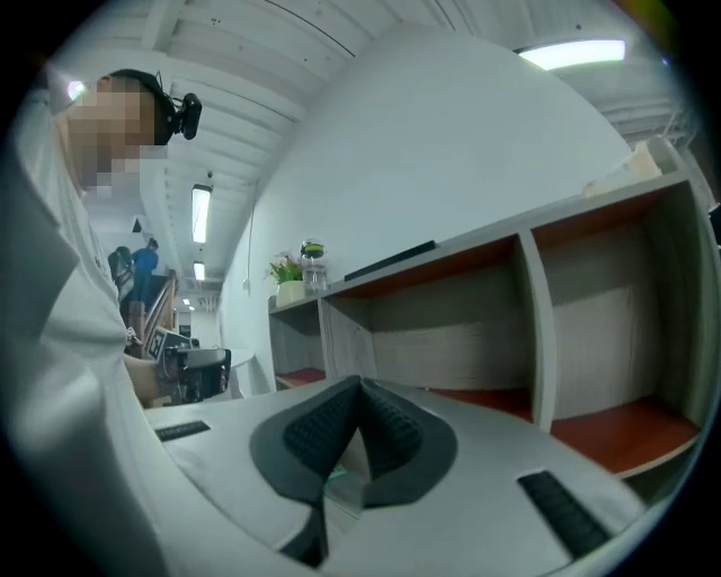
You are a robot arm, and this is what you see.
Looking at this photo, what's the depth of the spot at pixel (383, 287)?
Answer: Approx. 29.5 centimeters.
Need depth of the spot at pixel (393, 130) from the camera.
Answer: Approx. 37.4 centimeters.
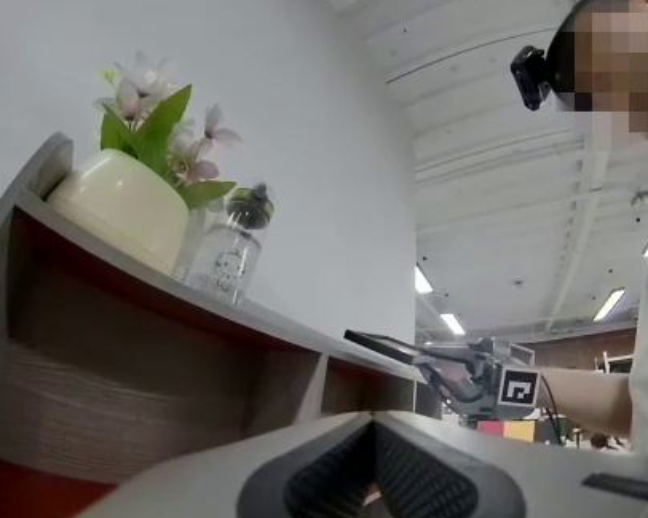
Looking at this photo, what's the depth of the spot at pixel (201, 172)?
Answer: Approx. 25.7 centimeters.
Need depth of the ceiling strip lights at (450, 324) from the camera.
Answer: Approx. 374.6 centimeters.
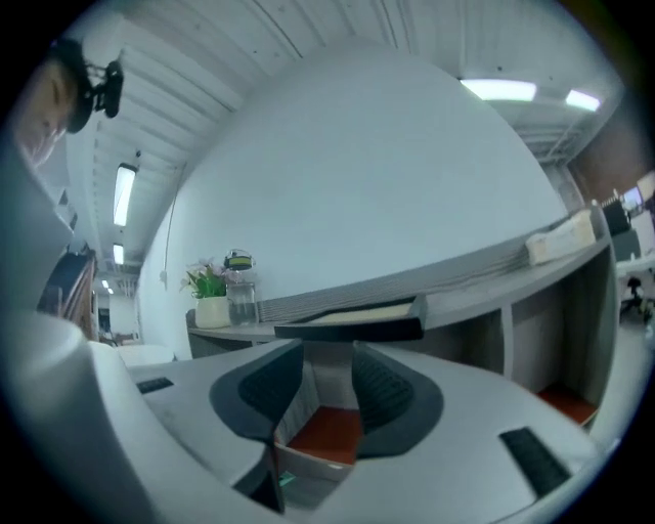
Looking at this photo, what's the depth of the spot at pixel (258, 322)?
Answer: Approx. 32.5 centimeters.
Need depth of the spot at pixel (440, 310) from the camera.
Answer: Approx. 13.2 centimeters.
